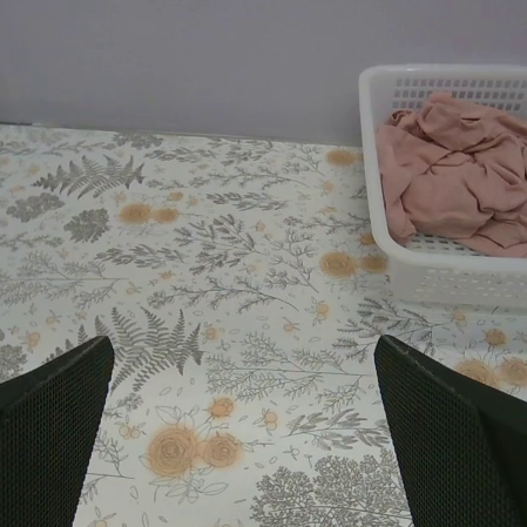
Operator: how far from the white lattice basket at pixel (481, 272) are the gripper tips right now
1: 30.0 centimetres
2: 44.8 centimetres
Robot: 1
